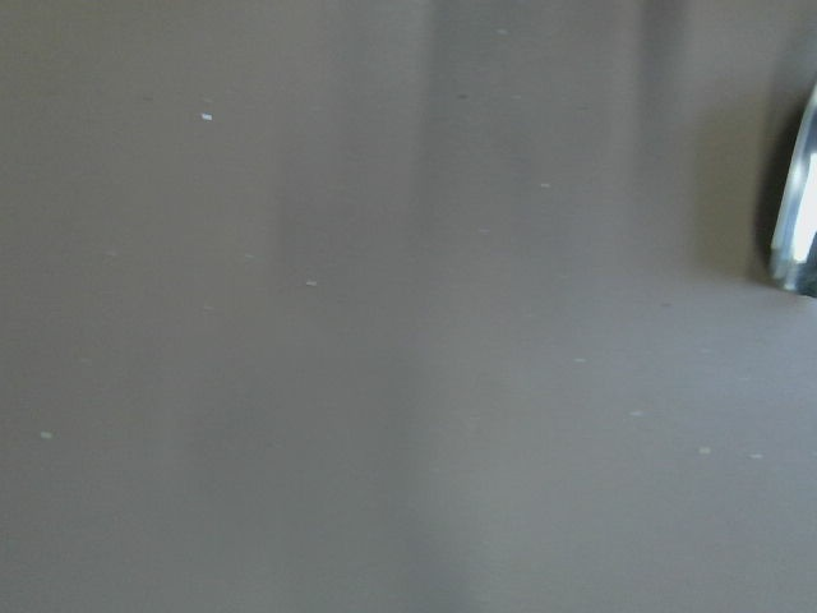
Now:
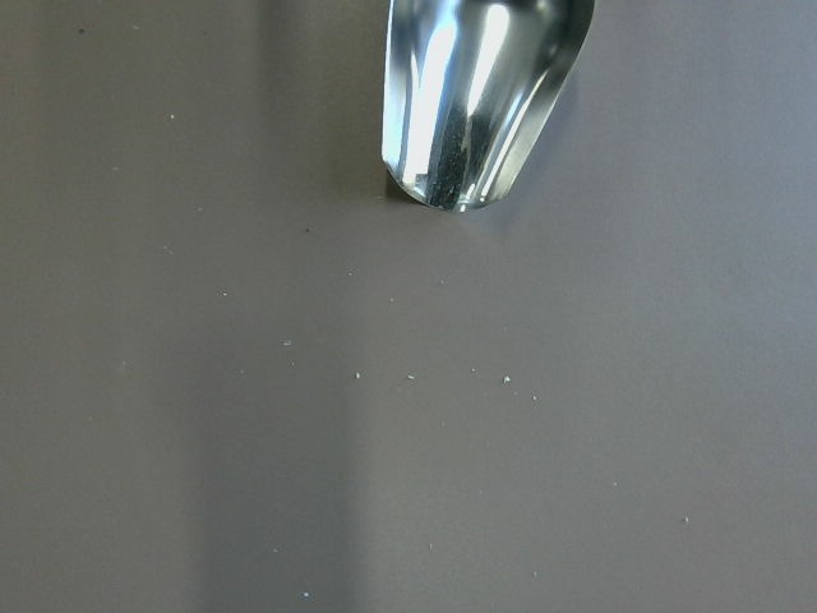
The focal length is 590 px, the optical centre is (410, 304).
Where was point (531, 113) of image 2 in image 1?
out of view
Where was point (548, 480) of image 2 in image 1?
out of view
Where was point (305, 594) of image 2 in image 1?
out of view
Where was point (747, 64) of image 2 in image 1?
out of view
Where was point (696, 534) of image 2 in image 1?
out of view
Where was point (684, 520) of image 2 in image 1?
out of view
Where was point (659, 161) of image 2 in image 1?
out of view
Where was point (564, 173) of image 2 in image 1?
out of view
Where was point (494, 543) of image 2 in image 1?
out of view
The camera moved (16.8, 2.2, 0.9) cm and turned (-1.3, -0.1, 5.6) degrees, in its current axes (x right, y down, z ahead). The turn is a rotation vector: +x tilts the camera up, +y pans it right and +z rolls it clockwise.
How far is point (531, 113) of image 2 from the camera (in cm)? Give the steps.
In image 1: out of view, so can't triangulate
Depth by eye ≈ 29.7 cm
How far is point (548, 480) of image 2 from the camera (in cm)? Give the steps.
In image 1: out of view, so can't triangulate
Depth by eye ≈ 31.8 cm
